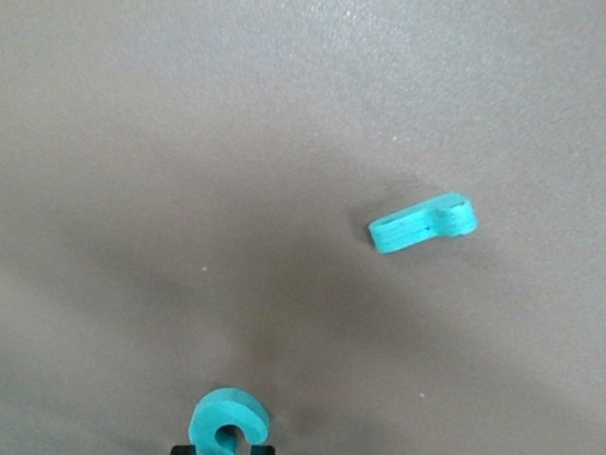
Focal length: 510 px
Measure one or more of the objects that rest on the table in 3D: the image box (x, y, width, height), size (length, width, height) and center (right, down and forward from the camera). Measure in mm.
- turquoise plastic clip: [368, 193, 109, 61]; [25, 10, 15]; [30, -1, 140] mm

